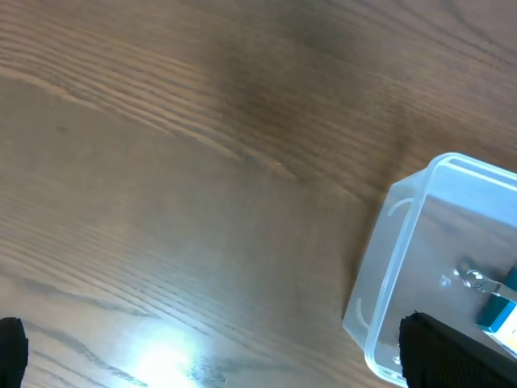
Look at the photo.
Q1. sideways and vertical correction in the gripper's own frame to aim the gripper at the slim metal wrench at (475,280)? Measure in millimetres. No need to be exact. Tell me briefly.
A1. Move 259 mm right and 164 mm down.

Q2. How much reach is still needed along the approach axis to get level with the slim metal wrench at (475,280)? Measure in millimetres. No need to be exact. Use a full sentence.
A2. The forward distance from the fingertips along the tool axis to the slim metal wrench at (475,280) is 229 mm.

